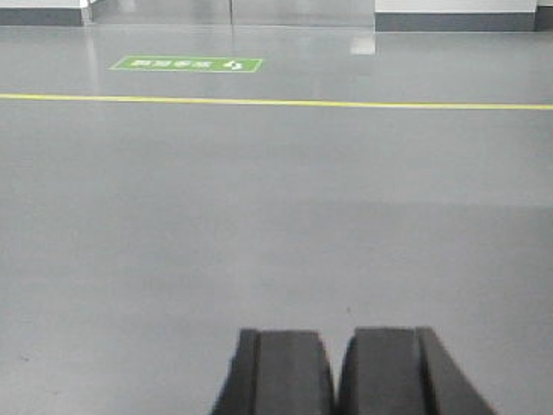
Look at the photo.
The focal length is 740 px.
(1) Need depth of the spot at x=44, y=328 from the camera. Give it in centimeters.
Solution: 176.2 centimeters
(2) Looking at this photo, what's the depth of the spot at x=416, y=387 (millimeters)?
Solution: 102 millimeters
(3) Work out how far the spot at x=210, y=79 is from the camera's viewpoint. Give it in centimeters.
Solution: 351.4 centimeters
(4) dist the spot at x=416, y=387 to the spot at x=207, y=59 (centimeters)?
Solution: 381.9 centimeters
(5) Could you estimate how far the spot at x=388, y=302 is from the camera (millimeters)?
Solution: 1766 millimeters
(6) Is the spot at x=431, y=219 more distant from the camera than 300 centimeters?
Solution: No
